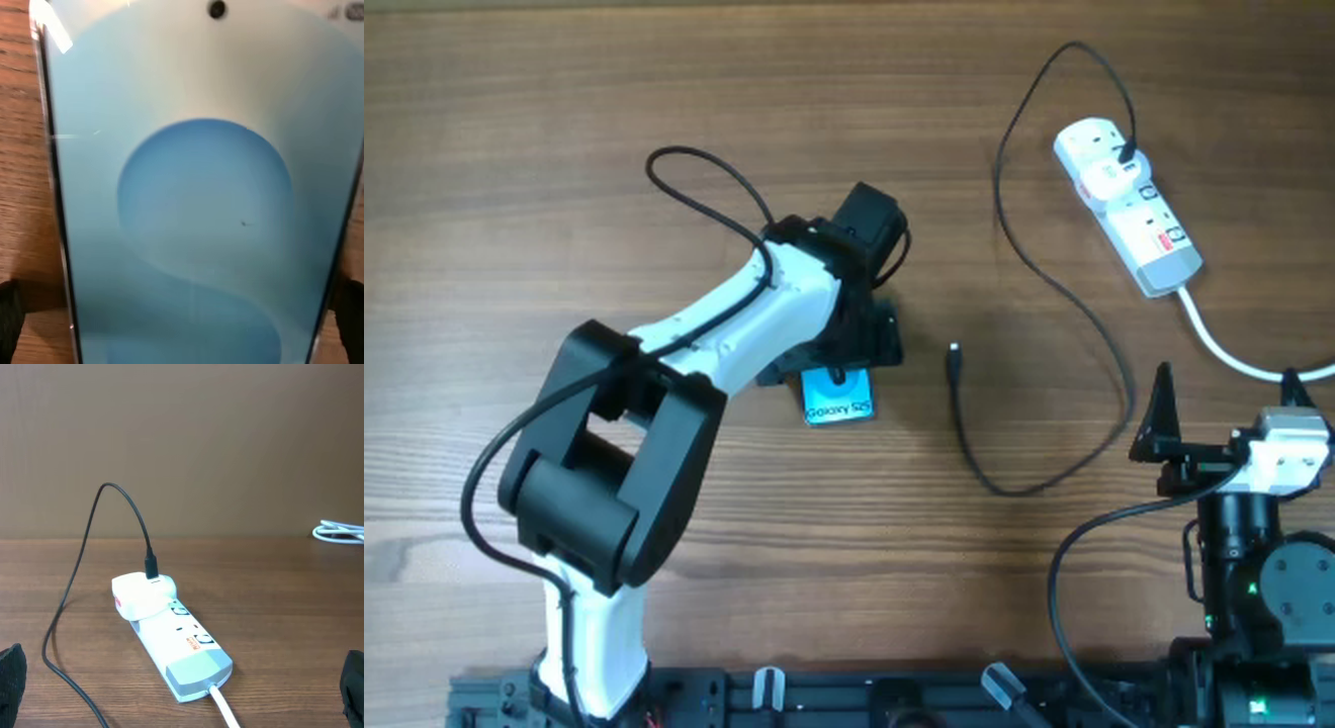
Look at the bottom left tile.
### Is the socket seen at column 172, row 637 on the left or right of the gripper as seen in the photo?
left

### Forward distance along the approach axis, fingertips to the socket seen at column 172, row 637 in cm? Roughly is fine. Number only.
20

